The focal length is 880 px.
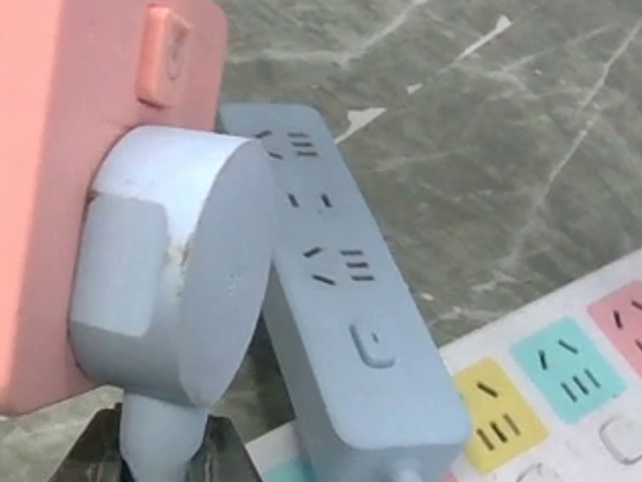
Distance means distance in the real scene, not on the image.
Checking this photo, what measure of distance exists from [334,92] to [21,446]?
0.736 ft

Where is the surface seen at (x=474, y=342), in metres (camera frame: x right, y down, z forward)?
(0.054, 0.037, 0.325)

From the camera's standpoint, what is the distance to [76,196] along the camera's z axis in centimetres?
10.2

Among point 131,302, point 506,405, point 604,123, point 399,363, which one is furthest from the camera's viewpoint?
point 604,123

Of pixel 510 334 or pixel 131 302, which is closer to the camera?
pixel 131 302

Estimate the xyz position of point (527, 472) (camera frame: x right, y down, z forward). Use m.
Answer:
(0.067, 0.077, 0.297)

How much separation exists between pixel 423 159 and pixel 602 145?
100 millimetres

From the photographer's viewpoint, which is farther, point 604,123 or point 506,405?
point 604,123

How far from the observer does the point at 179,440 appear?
0.119 meters

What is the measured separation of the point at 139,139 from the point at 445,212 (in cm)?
30.2

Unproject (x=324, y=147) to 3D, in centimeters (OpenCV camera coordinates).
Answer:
(0.0, -3.6, 36.0)

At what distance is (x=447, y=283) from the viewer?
1.238ft

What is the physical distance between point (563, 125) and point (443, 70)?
6.4 cm

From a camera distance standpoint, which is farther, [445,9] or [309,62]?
[445,9]

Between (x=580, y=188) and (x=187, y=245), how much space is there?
35.8 cm

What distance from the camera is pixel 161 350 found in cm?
10.6

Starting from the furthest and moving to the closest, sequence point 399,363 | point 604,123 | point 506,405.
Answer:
point 604,123 > point 506,405 > point 399,363

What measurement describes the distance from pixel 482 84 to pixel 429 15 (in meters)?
0.050

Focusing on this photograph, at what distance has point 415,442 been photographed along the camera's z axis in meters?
0.262

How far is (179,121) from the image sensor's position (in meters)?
0.127

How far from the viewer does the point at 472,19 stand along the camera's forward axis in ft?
1.600

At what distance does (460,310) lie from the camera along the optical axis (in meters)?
0.372

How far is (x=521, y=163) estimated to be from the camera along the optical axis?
1.423ft
